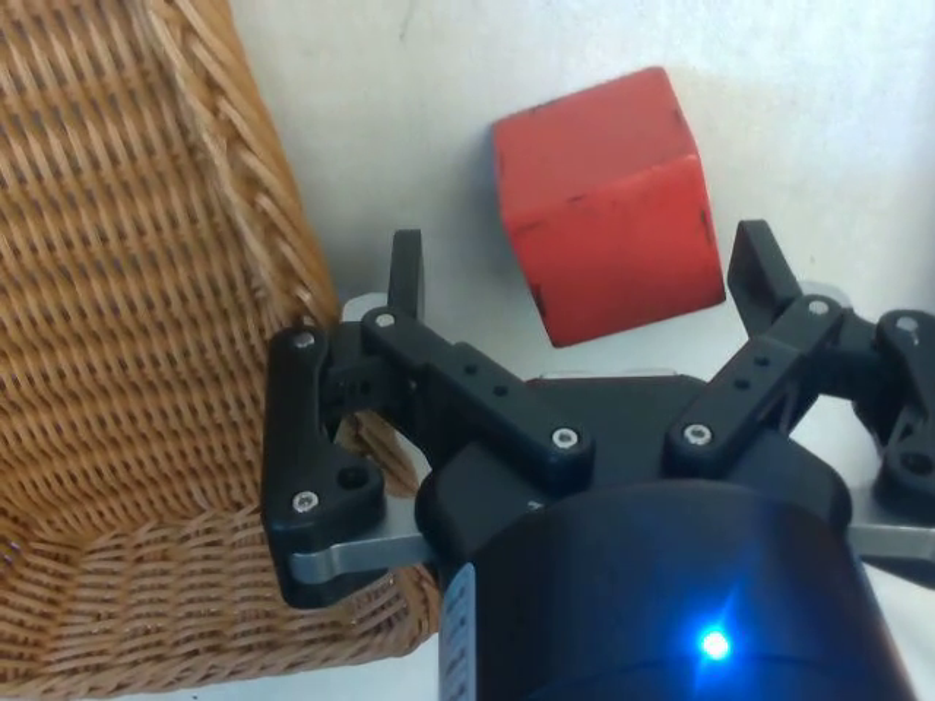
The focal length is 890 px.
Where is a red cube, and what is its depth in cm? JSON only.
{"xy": [605, 211], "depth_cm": 21.1}
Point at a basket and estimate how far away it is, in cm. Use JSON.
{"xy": [161, 249], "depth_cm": 26.1}
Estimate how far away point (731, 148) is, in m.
0.26
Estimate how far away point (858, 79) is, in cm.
24.2
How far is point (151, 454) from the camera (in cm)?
32.2
